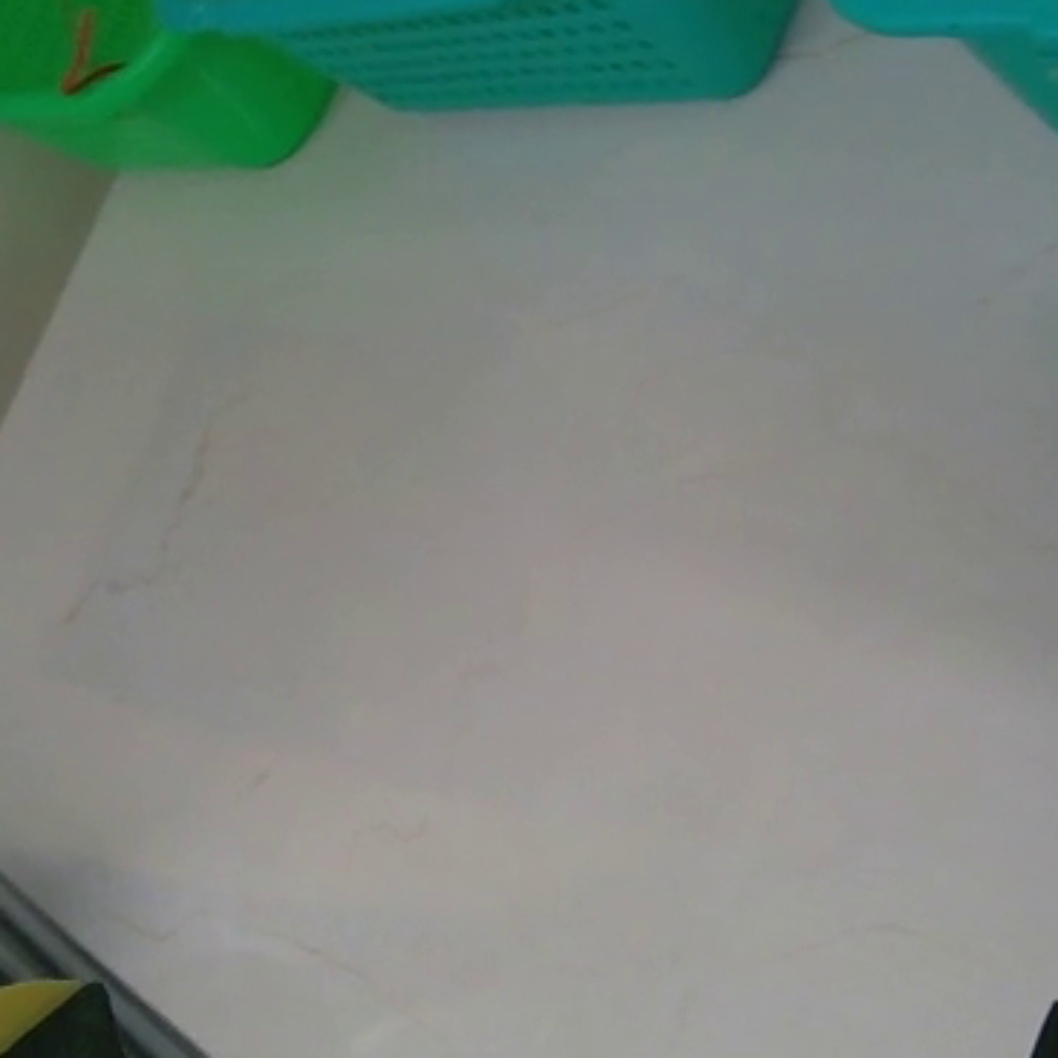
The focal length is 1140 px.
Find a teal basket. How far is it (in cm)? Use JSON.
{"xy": [684, 33], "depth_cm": 36.2}
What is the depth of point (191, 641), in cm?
48.6
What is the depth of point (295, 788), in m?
0.424
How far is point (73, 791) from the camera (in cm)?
50.0
